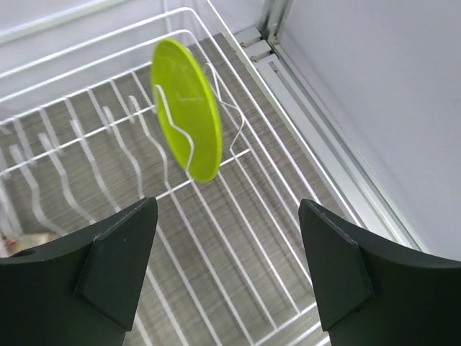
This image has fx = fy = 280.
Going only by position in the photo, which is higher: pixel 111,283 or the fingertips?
The fingertips.
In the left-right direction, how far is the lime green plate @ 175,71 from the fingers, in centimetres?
Left by 5.6 cm.
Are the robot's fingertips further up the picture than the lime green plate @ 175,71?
No.
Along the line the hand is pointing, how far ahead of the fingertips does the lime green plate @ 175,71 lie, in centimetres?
Roughly 18.2 cm.
